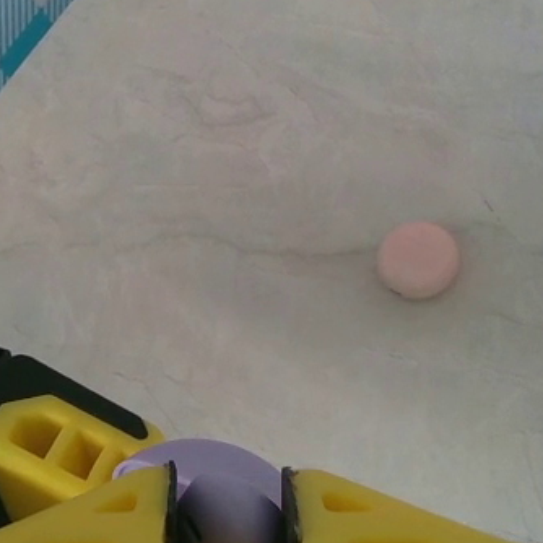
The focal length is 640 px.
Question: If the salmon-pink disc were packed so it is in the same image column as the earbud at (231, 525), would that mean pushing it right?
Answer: no

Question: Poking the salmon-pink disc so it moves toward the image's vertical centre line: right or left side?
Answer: right

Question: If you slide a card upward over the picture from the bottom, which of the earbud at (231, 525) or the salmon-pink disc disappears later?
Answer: the salmon-pink disc

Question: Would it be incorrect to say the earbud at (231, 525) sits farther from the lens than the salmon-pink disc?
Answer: yes

